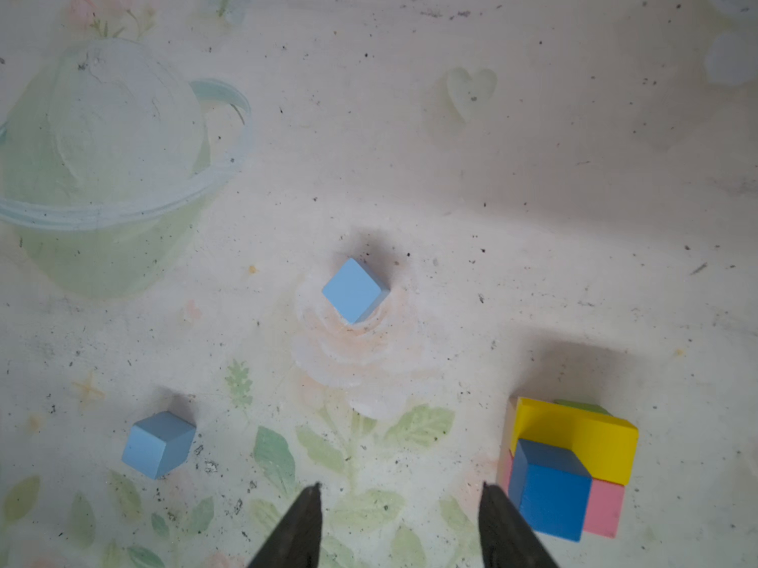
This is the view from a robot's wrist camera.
Verify: TCP axis passes within 40 mm of the dark blue cube at (x=549, y=489). (yes/no)
no

What's the remaining forward stroke to the dark blue cube at (x=549, y=489), in millimeters? Just the number.
43

